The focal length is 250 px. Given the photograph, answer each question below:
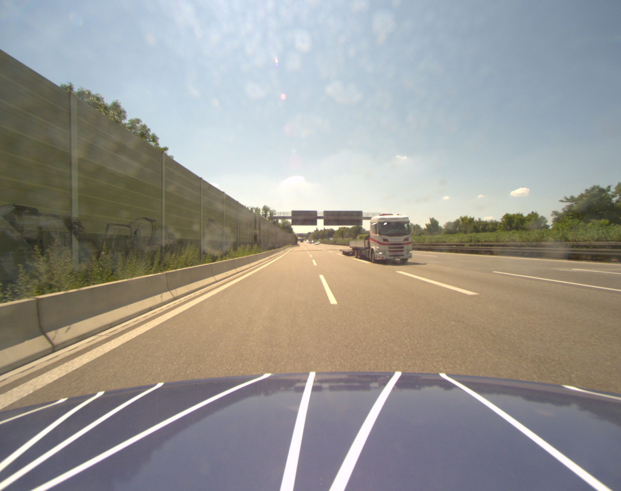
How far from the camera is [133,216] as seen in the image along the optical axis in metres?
8.88

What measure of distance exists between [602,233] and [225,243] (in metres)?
23.7

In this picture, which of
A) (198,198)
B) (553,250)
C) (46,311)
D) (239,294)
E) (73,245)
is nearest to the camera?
(46,311)

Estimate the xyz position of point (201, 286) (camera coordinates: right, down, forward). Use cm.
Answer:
(-396, 150, 921)

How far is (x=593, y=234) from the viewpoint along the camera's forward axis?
15035 mm

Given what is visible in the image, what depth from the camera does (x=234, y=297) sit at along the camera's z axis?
27.5ft

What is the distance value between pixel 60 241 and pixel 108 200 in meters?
1.96

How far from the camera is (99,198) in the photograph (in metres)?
7.43

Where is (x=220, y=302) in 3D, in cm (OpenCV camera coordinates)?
(-268, 171, 758)

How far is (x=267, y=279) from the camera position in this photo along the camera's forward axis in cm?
1234

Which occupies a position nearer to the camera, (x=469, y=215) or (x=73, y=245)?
(x=73, y=245)

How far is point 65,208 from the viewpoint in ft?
21.0

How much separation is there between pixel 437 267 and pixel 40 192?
1638 centimetres

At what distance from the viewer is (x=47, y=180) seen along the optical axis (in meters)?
5.97

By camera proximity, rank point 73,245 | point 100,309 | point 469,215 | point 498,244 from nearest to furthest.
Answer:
point 100,309 < point 73,245 < point 498,244 < point 469,215

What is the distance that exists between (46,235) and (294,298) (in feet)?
20.5

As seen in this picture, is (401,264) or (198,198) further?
(401,264)

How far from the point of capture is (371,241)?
775 inches

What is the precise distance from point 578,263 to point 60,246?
900 inches

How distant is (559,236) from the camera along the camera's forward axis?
1662 cm

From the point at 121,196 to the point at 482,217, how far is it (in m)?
64.5

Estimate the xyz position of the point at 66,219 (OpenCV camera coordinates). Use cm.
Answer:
(-611, -64, 639)
